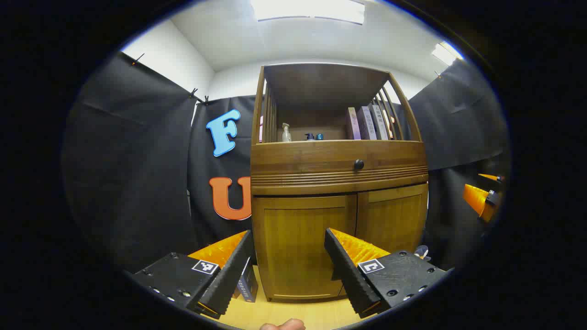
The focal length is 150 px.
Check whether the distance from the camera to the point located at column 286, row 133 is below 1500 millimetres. yes
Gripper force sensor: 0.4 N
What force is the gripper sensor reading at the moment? The gripper force sensor is reading 0.4 N.
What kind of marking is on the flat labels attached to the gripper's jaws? Black-and-white square marker patterns
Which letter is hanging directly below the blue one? The orange letter U is hanging below the blue letter F.
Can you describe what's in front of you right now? I'm facing a brown wooden cabinet with an open shelf on top, a drawer in the middle and doors below. Dark sheets hang around it, with a large blue letter F and an orange letter U on the left. My two black and orange gripper jaws are in view near the bottom.
